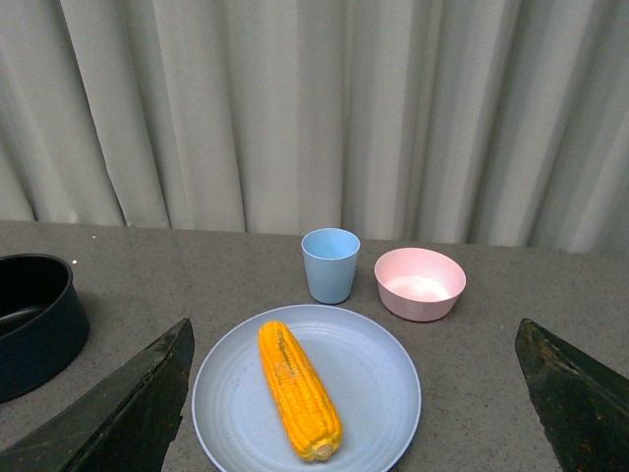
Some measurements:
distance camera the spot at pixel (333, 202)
0.662 meters
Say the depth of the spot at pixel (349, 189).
0.669 meters
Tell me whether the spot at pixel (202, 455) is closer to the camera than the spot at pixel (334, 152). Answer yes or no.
yes
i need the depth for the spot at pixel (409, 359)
0.413 meters
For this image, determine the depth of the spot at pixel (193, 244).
0.672 meters
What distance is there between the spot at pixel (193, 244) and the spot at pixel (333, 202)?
0.251 meters
